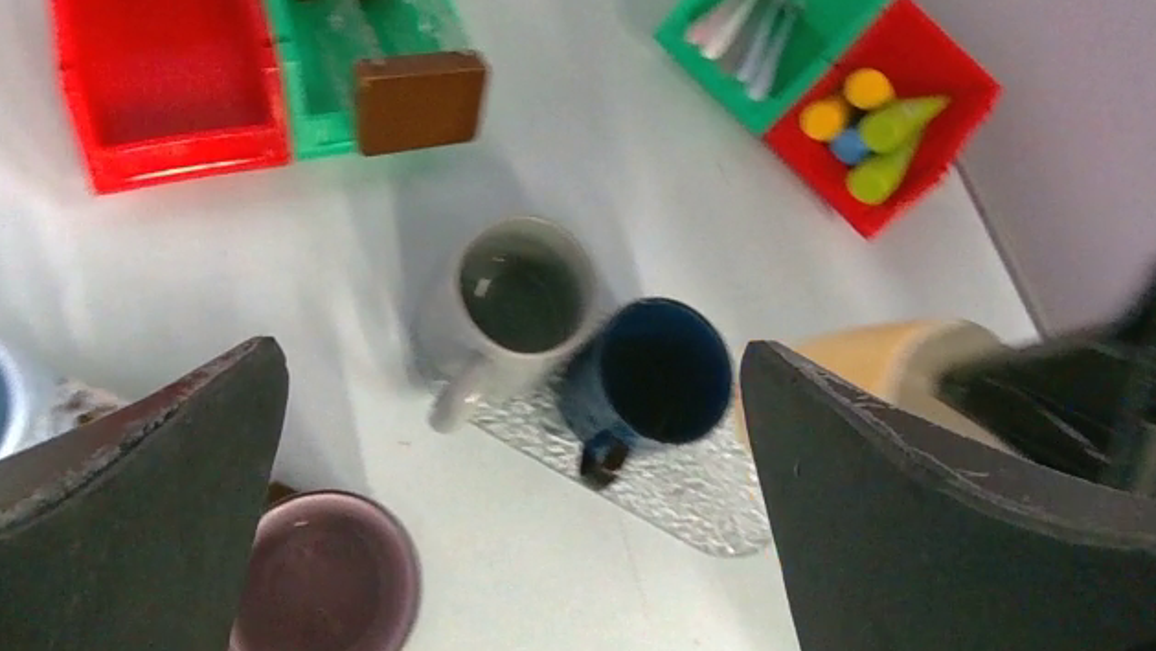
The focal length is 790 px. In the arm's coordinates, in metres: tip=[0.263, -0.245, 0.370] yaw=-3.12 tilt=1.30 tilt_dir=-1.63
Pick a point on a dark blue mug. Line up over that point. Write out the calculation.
Dark blue mug: at (647, 379)
Going straight down, the gripper lands at: (368, 514)
Error right in the picture ≈ 0.188 m
Error up in the picture ≈ 0.103 m
Picture right, in the arm's axes = (cos(yaw), sin(yaw)) = (cos(-3.12), sin(-3.12)) = (-1.000, -0.022)
Picture up, in the arm's axes = (-sin(yaw), cos(yaw)) = (0.022, -1.000)
Move = error right × picture right + error up × picture up = 0.188 × (-1.000, -0.022) + 0.103 × (0.022, -1.000) = (-0.186, -0.107) m
Goal = tip + move = (0.263, -0.245) + (-0.186, -0.107) = (0.077, -0.352) m
Length of the move = √((-0.186)² + (-0.107)²) = 0.215 m
Lined up before the move (within 0.02 m)? 0.215 ≥ 0.02, so no
